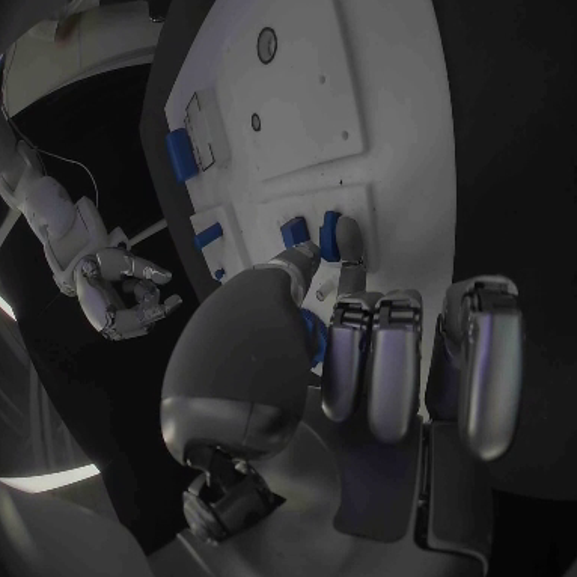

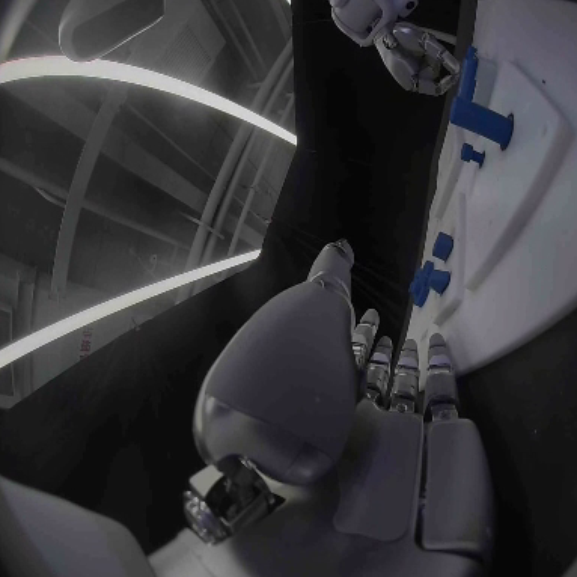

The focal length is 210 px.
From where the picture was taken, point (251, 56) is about 206 cm away.
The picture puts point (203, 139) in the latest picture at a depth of 203 cm.
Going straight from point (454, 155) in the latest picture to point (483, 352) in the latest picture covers 19 cm.
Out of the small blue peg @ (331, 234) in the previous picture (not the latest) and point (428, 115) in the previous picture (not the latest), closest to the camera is point (428, 115) in the previous picture (not the latest).
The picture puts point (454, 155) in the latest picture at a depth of 16 cm.
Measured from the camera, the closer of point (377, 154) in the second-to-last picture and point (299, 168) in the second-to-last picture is point (377, 154) in the second-to-last picture.
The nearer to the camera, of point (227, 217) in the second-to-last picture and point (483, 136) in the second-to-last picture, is point (483, 136) in the second-to-last picture.
